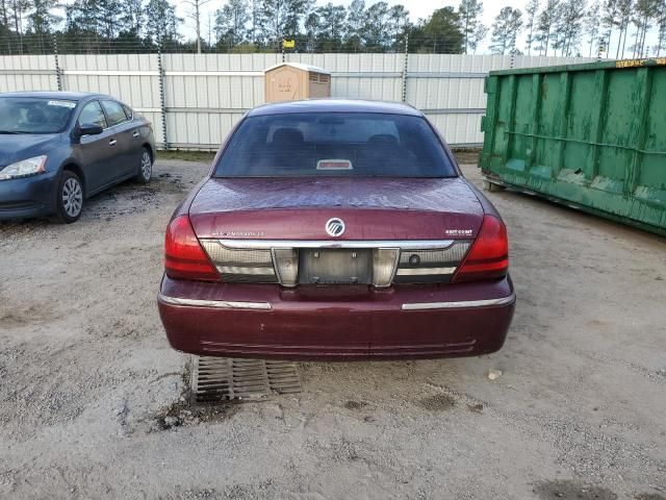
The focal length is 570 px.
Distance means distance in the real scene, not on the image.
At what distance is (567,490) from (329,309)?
4.03 feet

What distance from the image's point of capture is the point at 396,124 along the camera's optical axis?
3.64 m

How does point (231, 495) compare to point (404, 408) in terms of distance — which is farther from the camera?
point (404, 408)

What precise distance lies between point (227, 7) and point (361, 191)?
59.8 meters

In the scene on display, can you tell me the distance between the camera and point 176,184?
9562 mm

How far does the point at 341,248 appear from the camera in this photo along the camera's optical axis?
8.30 ft

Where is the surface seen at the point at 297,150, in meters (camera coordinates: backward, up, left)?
(-3.42, 0.60, 0.22)

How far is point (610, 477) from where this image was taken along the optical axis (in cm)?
240

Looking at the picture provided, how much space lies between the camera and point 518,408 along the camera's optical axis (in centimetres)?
294

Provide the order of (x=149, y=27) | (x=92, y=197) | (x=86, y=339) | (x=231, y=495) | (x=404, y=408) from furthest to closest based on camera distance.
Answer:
(x=149, y=27) > (x=92, y=197) > (x=86, y=339) > (x=404, y=408) > (x=231, y=495)

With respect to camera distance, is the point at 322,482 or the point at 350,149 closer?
the point at 322,482

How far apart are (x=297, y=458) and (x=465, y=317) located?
0.99 metres

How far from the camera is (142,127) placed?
357 inches

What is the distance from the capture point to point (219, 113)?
1434 centimetres

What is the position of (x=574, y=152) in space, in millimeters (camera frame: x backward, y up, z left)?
(-7188, 1232, -3063)

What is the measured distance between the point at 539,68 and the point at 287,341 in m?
6.76

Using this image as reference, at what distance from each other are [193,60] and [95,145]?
7675mm

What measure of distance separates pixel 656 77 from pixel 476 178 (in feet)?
17.0

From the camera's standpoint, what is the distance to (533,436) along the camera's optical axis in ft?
8.84

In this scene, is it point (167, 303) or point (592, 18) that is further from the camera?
point (592, 18)

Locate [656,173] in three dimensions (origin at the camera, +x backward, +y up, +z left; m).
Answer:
(-5.88, 0.79, -3.35)

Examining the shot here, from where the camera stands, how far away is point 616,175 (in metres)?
6.46

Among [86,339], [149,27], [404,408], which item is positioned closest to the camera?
[404,408]
